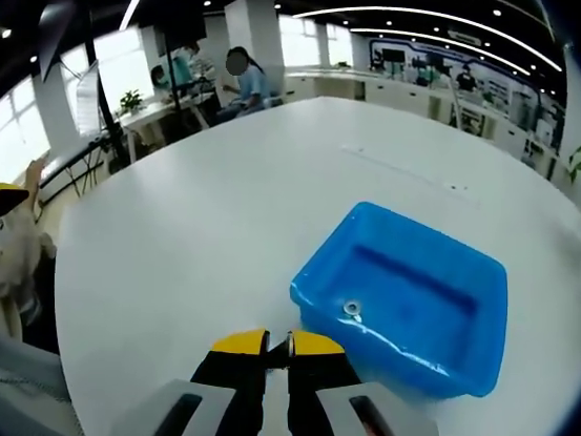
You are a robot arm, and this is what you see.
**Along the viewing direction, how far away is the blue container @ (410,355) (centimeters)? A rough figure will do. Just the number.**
10

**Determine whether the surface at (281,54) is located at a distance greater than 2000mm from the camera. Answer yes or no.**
Yes.

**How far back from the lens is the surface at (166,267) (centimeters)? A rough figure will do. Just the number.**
22

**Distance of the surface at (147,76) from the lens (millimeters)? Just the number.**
2929

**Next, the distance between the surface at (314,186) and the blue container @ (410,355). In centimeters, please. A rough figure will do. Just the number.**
27

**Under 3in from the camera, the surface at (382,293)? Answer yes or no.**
No.

